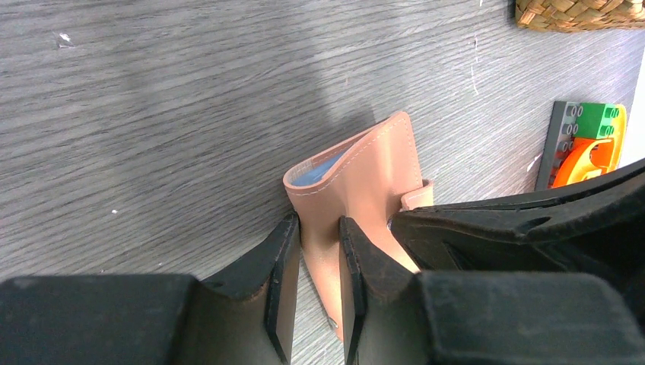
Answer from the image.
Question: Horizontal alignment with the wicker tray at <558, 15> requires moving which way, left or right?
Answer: right

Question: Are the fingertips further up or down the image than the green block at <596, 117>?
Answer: down

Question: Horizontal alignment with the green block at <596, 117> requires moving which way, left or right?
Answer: right

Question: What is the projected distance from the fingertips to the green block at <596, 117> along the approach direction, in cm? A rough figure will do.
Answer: 15 centimetres

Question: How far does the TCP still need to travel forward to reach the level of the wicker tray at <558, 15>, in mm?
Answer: 124 millimetres

